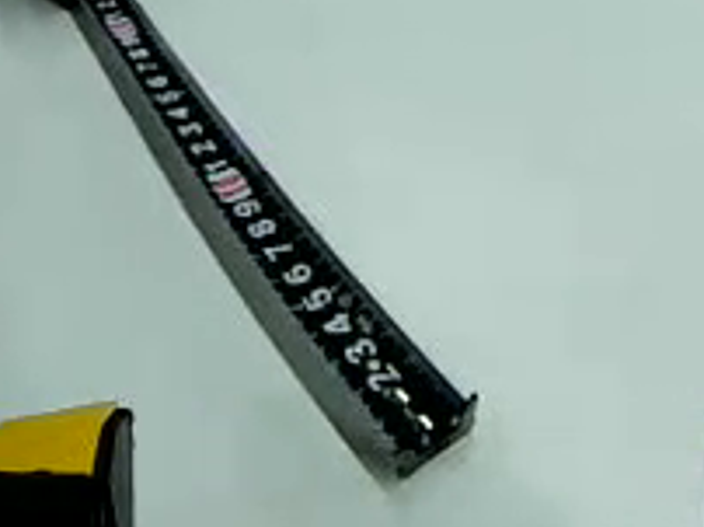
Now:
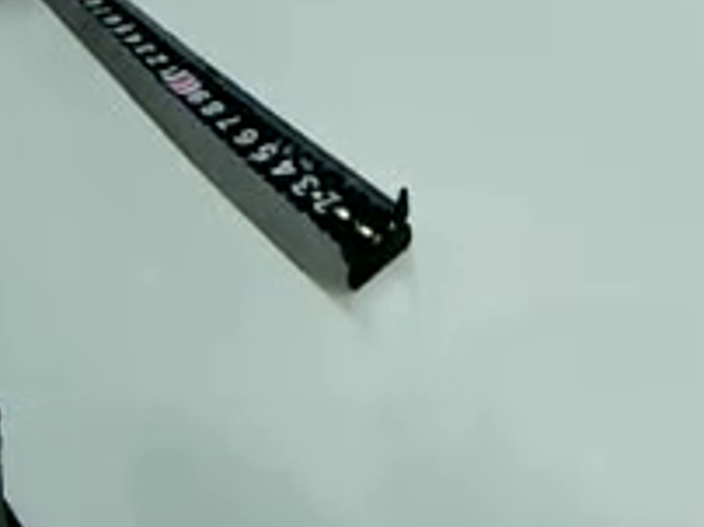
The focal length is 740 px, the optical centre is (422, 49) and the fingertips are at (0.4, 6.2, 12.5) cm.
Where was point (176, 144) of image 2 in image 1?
[215, 256]
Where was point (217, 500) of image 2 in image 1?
out of view
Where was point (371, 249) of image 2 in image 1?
[426, 441]
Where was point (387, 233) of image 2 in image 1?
[447, 426]
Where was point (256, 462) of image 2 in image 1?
out of view
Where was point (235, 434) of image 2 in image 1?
out of view
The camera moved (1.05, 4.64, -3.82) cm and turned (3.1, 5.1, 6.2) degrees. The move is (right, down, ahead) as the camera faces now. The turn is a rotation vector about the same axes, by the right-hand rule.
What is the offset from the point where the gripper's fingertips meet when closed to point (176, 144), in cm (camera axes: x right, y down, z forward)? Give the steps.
Same point in image 1: (215, 256)
Lens distortion: large, but it has little effect on this depth
With the camera's turn undone = (215, 256) rotated by (-3.1, -5.1, -6.2) degrees = (165, 332)
Disparity in y = 332 - 144 = 188 px
Pixels from centre = 332 - 49 = 283 px
Depth = (focal length * move down - pixels from centre * move ahead) / disparity = (740 * 4.64 - 283 * (-3.82)) / 188 = (3433.6 - (-1081.06)) / 188 = 4514.66 / 188 = 24.0 cm
Right of the camera ~ -8.4 cm
Down from the camera ~ 3.2 cm
Offset = (right, down, depth) - fingertips = (-8.4, 3.2, 24.0) - (0.4, 6.2, 12.5) = (-8.8, -3.0, 11.5) cm
If I closed now, would that point be between the fingertips? no
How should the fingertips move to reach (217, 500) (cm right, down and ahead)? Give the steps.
Same point in image 1: out of view, so can't triangulate
Depth by eye ~ 15.1 cm
Right of the camera ~ -5.0 cm
Down from the camera ~ 11.0 cm
Offset = (right, down, depth) - fingertips = (-5.0, 11.0, 15.1) - (0.4, 6.2, 12.5) = (-5.4, 4.8, 2.6) cm
If I closed now, would that point be between the fingertips? no
